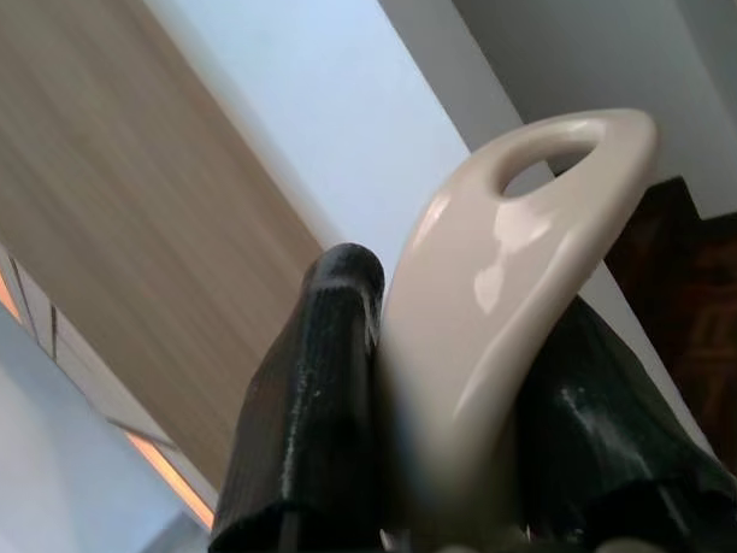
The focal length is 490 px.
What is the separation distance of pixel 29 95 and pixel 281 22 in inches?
17.34

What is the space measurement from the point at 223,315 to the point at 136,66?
0.483 meters

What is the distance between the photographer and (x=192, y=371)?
87.2 centimetres

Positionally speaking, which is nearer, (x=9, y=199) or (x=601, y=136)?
(x=601, y=136)

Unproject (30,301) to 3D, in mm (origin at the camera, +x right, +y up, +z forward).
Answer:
(-631, -47, 908)

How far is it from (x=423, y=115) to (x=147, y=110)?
52.0 centimetres

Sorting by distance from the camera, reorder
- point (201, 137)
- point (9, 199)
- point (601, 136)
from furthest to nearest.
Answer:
point (201, 137)
point (9, 199)
point (601, 136)

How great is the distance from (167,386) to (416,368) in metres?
0.884

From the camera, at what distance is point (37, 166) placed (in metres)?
0.805

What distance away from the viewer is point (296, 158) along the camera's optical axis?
942 mm

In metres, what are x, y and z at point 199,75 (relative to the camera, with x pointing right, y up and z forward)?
(-0.329, 0.393, 0.942)

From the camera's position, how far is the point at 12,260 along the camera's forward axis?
2.611 feet

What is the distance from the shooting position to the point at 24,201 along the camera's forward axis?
794 mm

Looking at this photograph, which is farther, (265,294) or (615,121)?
(265,294)

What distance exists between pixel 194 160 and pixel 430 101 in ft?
1.582

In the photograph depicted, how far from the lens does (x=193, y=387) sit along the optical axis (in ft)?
2.859

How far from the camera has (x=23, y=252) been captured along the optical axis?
787 mm

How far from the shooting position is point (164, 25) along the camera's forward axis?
0.923 m

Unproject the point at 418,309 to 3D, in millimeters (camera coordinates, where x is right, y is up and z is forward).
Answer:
(7, -4, 65)

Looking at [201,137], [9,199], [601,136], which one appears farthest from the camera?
[201,137]

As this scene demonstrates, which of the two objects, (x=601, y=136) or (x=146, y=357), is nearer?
(x=601, y=136)

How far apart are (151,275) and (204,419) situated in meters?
0.275

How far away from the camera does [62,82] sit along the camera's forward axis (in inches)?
32.65
